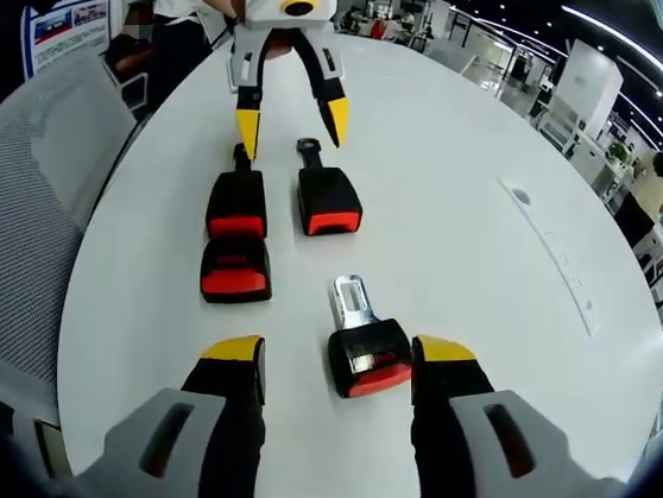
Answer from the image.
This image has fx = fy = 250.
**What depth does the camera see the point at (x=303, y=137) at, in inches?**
Maybe 12.7 in.

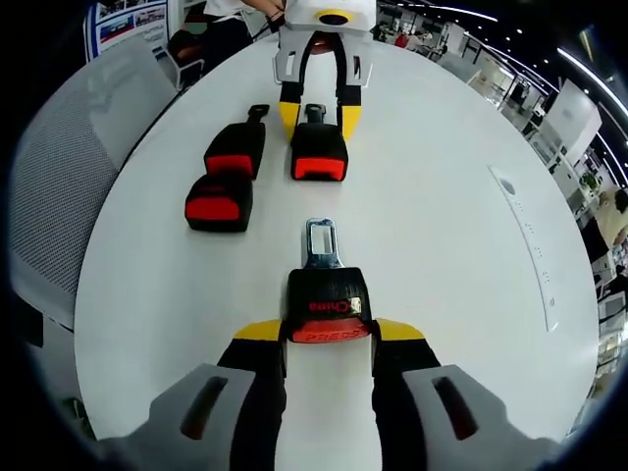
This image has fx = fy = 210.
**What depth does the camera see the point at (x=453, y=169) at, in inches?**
Maybe 9.7 in.

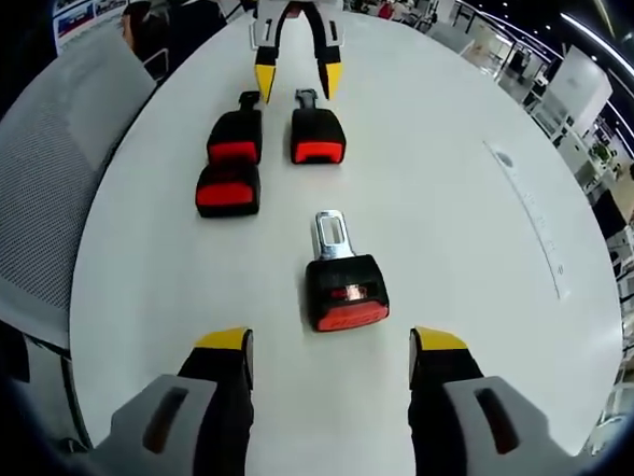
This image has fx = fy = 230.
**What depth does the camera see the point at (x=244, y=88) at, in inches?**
Maybe 11.2 in.

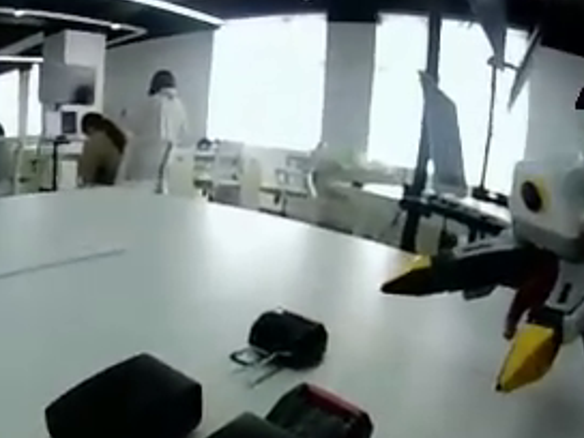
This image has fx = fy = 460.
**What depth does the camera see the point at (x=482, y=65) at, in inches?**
Maybe 141.2 in.

